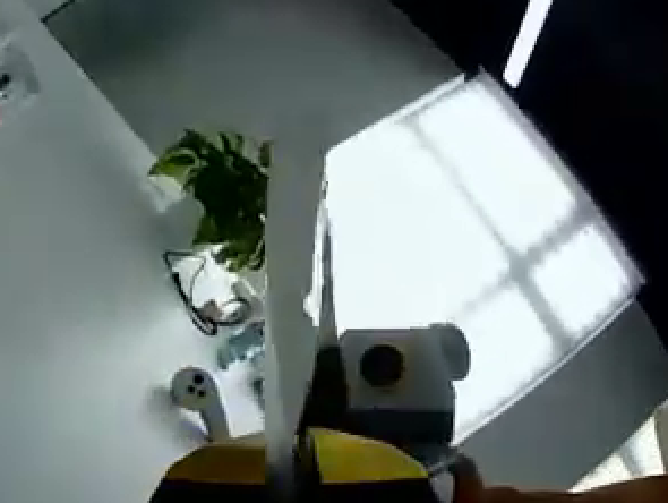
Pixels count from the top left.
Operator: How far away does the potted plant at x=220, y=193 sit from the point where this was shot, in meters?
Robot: About 1.089 meters.
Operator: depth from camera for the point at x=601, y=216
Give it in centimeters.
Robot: About 262.9 centimeters.
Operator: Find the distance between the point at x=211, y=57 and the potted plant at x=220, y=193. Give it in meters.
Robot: About 2.096 meters.
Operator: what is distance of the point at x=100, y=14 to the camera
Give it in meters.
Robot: About 2.867 meters.
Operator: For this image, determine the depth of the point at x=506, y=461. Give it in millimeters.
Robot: About 2328 millimeters.
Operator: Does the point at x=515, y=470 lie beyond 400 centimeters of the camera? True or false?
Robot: False.
